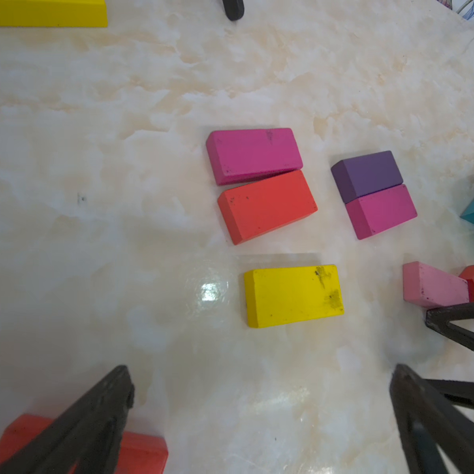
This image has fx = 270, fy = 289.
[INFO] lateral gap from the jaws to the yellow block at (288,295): 1.5 centimeters to the right.
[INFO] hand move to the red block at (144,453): 4.9 centimeters to the left, then 3.7 centimeters down, then 0.4 centimeters back.
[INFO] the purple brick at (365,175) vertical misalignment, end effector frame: 3.1 centimeters up.
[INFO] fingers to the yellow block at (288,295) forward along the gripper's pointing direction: 5.9 centimeters.
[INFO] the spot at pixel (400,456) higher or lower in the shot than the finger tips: Lower.
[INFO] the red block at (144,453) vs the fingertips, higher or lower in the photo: Lower.
